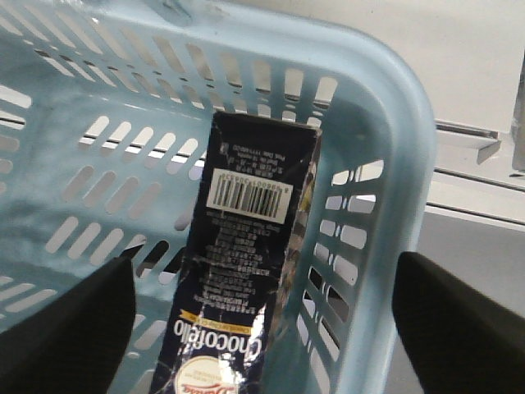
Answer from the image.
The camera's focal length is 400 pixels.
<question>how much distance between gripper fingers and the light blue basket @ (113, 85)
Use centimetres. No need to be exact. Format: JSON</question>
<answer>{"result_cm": 23}</answer>
